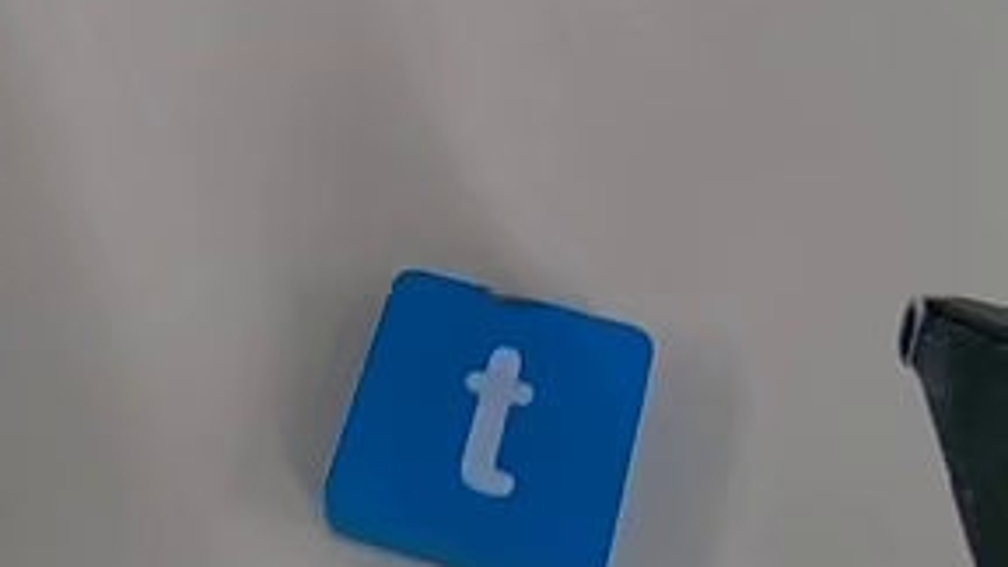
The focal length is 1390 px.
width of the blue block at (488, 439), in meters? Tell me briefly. To fit around the blue block at (488, 439), the fingers should spread 0.033m.
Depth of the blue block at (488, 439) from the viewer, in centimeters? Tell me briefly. The z-distance from the camera to the blue block at (488, 439) is 16.1cm.
